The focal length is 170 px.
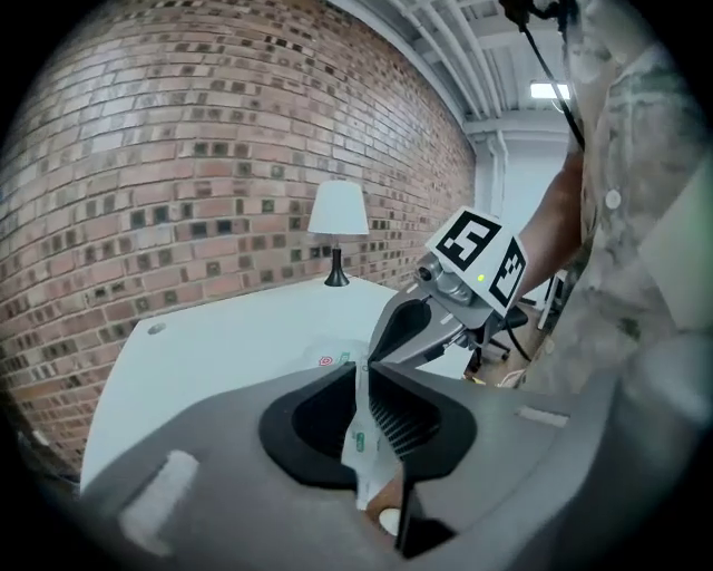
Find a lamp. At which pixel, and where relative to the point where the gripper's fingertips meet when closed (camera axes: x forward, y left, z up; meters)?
(337, 220), offset (0.374, 0.073, 0.242)

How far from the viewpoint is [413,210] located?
1066mm

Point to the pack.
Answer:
(359,438)

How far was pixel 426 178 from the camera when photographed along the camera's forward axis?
108.8 centimetres

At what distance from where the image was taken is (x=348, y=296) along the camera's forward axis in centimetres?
53.3

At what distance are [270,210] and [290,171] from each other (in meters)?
0.16

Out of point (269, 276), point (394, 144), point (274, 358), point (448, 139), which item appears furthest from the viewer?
point (448, 139)

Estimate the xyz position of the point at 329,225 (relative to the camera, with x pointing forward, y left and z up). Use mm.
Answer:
(483, 88, 171)

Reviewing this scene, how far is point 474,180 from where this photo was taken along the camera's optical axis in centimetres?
210.6

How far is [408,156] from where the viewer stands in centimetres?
89.1

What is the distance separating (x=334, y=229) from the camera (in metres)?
0.48

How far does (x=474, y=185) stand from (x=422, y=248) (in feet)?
6.61

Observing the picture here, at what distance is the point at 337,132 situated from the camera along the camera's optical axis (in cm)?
55.4

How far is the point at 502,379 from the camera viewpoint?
1.01 m

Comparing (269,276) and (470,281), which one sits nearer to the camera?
(470,281)

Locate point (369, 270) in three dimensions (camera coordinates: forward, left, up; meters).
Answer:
(0.904, -0.058, 0.069)

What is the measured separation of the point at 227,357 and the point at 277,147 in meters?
0.62

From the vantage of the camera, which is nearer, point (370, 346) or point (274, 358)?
point (370, 346)

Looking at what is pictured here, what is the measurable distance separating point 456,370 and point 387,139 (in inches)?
41.26
